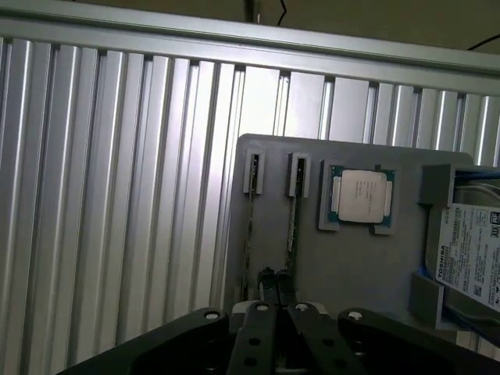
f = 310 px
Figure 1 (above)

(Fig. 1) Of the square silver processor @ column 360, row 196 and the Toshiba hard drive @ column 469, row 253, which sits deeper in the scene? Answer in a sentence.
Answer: As for the square silver processor @ column 360, row 196 and the Toshiba hard drive @ column 469, row 253, the farther away is the square silver processor.
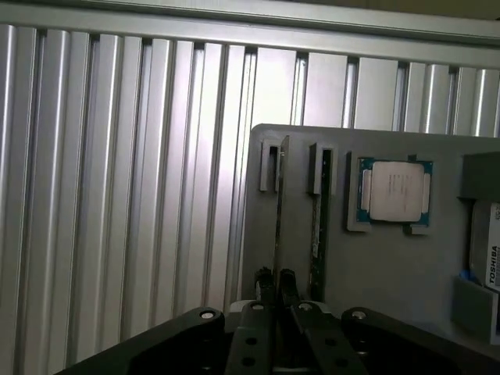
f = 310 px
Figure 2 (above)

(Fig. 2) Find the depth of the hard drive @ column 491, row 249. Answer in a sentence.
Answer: By my estimate, the hard drive @ column 491, row 249 is 20.4 centimetres from the camera.
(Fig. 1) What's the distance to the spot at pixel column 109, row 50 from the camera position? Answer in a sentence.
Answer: Measured from the camera, the spot at pixel column 109, row 50 is 26.4 centimetres away.
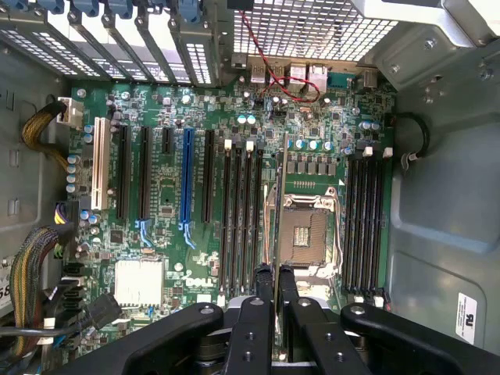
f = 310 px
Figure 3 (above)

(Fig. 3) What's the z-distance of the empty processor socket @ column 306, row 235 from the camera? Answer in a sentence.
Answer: From the lens, the empty processor socket @ column 306, row 235 is about 30.8 centimetres away.
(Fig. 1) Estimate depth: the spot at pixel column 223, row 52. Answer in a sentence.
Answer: Relative to the camera, the spot at pixel column 223, row 52 sits at a depth of 26.6 centimetres.
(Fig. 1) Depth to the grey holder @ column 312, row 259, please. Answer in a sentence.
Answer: In camera coordinates, the grey holder @ column 312, row 259 has a depth of 26.2 centimetres.
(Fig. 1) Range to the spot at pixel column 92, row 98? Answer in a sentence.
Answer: The spot at pixel column 92, row 98 sits 26.4 centimetres from the camera.
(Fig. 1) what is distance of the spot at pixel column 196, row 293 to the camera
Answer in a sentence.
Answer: Relative to the camera, the spot at pixel column 196, row 293 sits at a depth of 27.0 centimetres.
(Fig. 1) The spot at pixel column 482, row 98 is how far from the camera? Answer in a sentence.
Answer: The distance between the lens and the spot at pixel column 482, row 98 is 27.4 centimetres.
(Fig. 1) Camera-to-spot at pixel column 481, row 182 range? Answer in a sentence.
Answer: The depth at the spot at pixel column 481, row 182 is 20.7 centimetres.
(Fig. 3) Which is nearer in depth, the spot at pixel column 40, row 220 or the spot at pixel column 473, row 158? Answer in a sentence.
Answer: Comparing the spot at pixel column 40, row 220 and the spot at pixel column 473, row 158, the smaller distance from the camera belongs to the spot at pixel column 473, row 158.
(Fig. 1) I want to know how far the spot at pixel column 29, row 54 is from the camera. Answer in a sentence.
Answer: The depth at the spot at pixel column 29, row 54 is 26.2 centimetres.
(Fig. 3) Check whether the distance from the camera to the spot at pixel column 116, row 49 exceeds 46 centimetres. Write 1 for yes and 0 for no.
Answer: 0
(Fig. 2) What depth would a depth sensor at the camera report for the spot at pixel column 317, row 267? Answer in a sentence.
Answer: The estimated depth of the spot at pixel column 317, row 267 from the camera is 21.5 centimetres.
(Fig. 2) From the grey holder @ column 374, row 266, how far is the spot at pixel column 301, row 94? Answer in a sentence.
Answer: As the crow flies, the grey holder @ column 374, row 266 to the spot at pixel column 301, row 94 is 14.2 centimetres.
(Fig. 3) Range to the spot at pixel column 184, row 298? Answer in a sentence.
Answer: Measured from the camera, the spot at pixel column 184, row 298 is 30.4 centimetres away.
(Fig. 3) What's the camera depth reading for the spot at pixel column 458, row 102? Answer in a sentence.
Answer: Seen from the camera, the spot at pixel column 458, row 102 lies at a depth of 22.5 centimetres.
